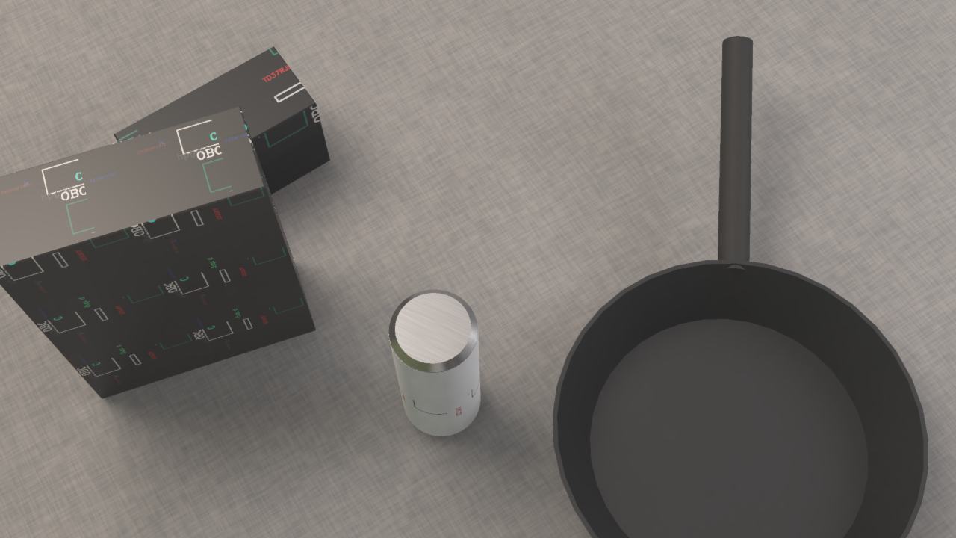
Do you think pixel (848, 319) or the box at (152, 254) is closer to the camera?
Going with the box at (152, 254).

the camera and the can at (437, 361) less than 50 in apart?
Yes.

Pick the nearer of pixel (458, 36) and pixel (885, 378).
Pixel (885, 378) sits closer.

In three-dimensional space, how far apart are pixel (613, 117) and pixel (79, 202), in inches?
The distance is about 16.8 in.

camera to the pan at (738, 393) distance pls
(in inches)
The depth is 33.2 in.

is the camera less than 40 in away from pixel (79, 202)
Yes.

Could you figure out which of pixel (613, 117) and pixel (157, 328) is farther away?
Pixel (613, 117), it's more distant.

